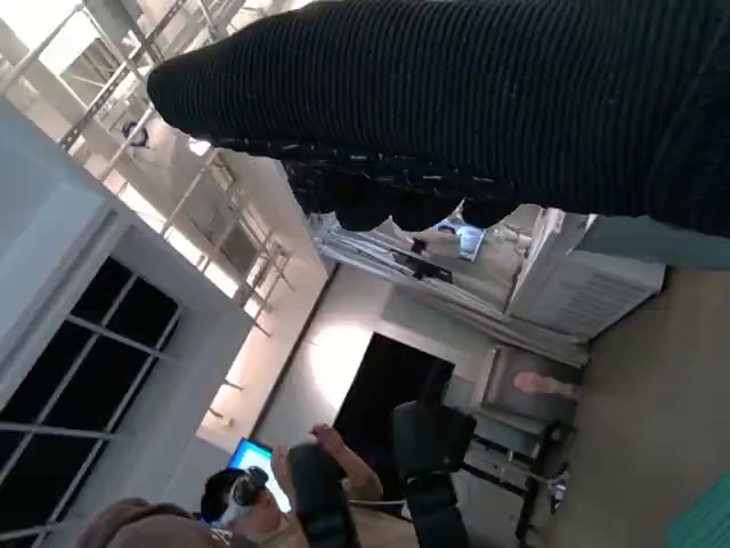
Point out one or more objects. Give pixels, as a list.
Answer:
- person (286, 492)

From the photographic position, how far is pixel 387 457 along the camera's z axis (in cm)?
369.1
